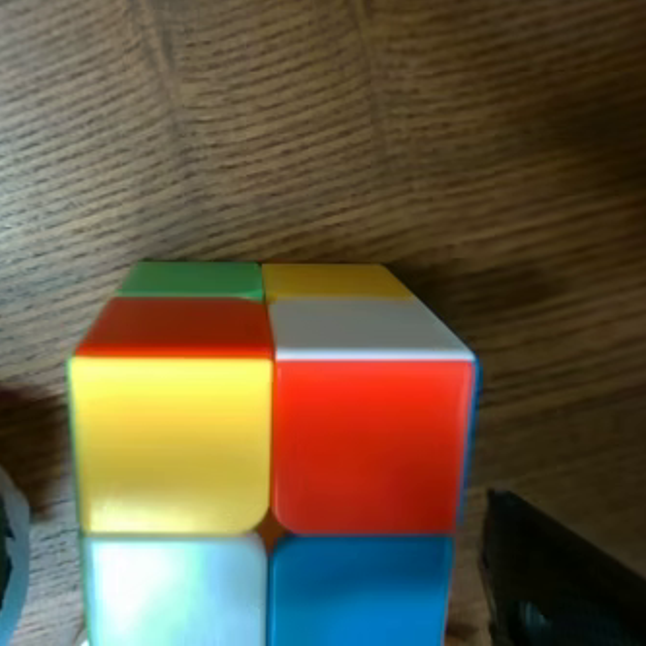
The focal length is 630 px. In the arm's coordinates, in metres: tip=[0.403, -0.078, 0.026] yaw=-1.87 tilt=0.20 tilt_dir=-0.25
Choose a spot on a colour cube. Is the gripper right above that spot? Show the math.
Colour cube: pixel (274, 381)
Going straight down, the gripper lands at: (240, 520)
Error right in the picture ≈ 0.004 m
Error up in the picture ≈ 0.027 m
Picture right, in the arm's axes = (cos(yaw), sin(yaw)) = (cos(-1.87), sin(-1.87)) = (-0.295, -0.956)
Picture up, in the arm's axes = (-sin(yaw), cos(yaw)) = (0.956, -0.295)
Move = error right × picture right + error up × picture up = 0.004 × (-0.295, -0.956) + 0.027 × (0.956, -0.295) = (0.025, -0.012) m
Target = tip + move = (0.403, -0.078) + (0.025, -0.012) = (0.428, -0.090) m
Length of the move = √(0.025² + (-0.012)²) = 0.028 m
Lined up (within 0.02 m)? 0.028 ≥ 0.02, so no
